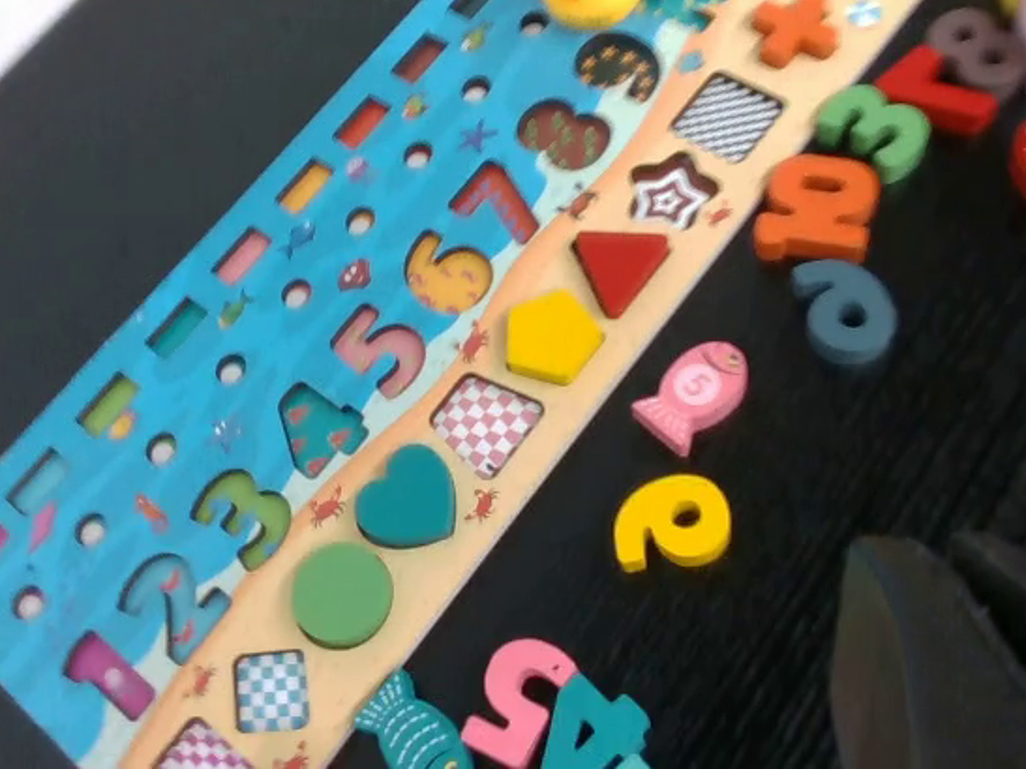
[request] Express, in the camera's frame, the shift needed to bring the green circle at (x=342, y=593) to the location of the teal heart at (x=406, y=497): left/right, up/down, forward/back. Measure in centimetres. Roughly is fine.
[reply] Right by 2 cm / up by 3 cm / forward by 1 cm
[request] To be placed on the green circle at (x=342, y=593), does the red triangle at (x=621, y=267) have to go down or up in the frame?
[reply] Down
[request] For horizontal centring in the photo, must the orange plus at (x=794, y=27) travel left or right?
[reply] Left
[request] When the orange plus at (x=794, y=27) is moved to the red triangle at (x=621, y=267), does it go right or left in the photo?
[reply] Left
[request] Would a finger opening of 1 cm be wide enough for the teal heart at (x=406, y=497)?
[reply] No
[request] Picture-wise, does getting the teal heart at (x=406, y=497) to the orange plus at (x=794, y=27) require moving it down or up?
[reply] Up
